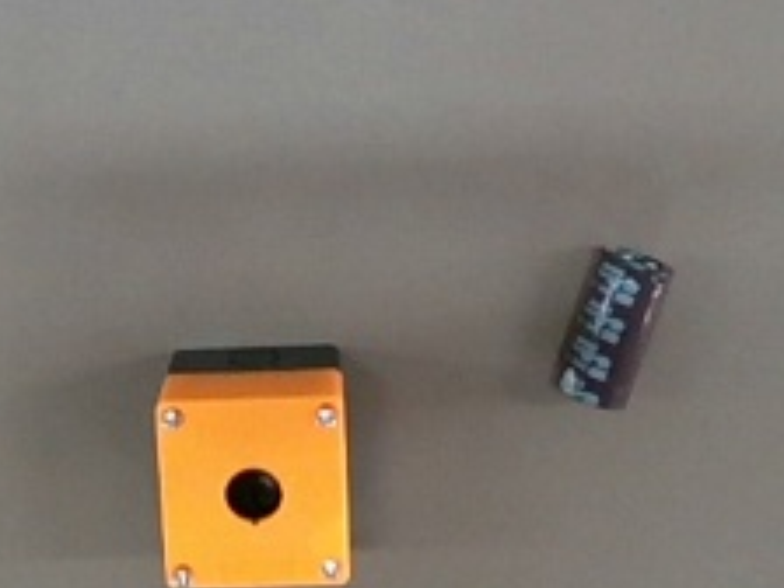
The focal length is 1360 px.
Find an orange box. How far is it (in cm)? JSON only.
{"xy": [253, 421], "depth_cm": 51.5}
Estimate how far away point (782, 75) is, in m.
0.548
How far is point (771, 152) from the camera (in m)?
0.554
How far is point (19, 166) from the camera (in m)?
0.559
